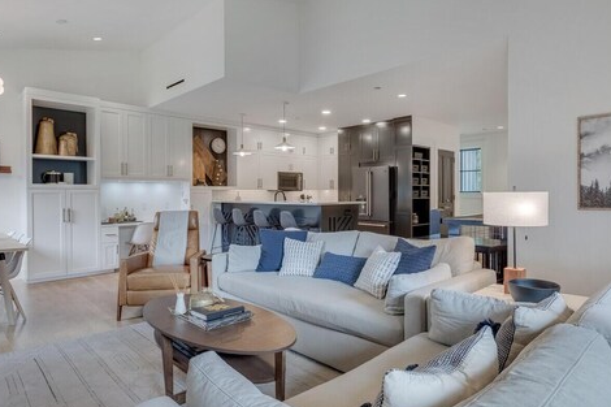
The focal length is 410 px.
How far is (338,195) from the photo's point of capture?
8827mm

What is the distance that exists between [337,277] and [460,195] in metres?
8.15

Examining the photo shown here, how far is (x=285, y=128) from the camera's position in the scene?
28.7 feet

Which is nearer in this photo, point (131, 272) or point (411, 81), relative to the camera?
point (131, 272)

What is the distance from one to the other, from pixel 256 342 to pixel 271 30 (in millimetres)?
4443

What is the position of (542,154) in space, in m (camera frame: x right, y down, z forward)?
(2.08, -0.43, 3.58)

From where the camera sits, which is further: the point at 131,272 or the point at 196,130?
the point at 196,130

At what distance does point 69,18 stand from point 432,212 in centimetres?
637

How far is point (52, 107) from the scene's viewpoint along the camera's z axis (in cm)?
636

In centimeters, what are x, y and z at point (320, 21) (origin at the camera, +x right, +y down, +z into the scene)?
(20, -235, 540)

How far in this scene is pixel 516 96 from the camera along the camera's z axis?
3.70m

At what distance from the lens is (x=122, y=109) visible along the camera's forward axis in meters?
6.83

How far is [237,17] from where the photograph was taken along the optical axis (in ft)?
17.0

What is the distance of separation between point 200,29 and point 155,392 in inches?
182

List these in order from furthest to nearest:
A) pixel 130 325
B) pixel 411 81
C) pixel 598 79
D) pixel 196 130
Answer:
pixel 196 130 → pixel 411 81 → pixel 130 325 → pixel 598 79

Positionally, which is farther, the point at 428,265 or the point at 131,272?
the point at 131,272

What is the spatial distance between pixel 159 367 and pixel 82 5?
425 cm

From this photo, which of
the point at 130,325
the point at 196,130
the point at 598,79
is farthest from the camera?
the point at 196,130

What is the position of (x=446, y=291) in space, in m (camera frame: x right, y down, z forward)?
(0.74, 0.46, 2.13)

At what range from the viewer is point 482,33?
151 inches

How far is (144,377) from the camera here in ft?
9.07

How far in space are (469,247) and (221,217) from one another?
17.1ft

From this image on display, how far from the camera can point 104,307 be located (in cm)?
454
